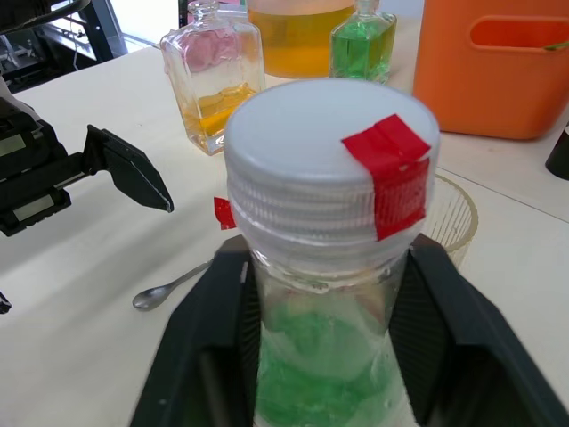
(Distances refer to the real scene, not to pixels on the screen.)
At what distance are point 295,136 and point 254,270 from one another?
0.029 m

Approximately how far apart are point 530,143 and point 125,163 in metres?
0.400

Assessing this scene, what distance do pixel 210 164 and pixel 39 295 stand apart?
19.7 cm

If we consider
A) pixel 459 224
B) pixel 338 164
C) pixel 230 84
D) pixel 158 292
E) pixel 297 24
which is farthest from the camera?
pixel 297 24

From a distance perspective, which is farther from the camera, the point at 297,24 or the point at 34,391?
the point at 297,24

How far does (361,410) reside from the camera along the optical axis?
95mm

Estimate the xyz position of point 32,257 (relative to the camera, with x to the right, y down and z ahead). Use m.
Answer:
(-0.216, 0.037, 0.296)

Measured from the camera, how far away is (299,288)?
66 millimetres

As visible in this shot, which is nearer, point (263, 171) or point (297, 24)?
point (263, 171)

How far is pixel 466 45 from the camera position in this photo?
1.043 feet

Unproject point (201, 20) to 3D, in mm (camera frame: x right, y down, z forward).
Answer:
(-81, -189, 338)

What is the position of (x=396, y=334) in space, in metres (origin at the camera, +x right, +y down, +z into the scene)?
(0.026, 0.028, 0.079)

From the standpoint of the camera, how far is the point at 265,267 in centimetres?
6.8

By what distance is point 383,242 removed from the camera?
5.9 centimetres

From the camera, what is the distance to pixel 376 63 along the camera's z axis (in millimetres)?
443

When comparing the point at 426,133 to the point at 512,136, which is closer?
the point at 426,133

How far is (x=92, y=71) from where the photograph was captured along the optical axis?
58.5 cm

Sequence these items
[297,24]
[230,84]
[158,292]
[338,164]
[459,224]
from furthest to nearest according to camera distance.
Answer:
[297,24]
[230,84]
[158,292]
[459,224]
[338,164]

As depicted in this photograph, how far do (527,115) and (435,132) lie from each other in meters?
0.368

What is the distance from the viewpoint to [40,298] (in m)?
0.266

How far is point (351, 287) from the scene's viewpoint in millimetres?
65

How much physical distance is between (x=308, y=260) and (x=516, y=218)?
309mm

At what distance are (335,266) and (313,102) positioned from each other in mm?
33
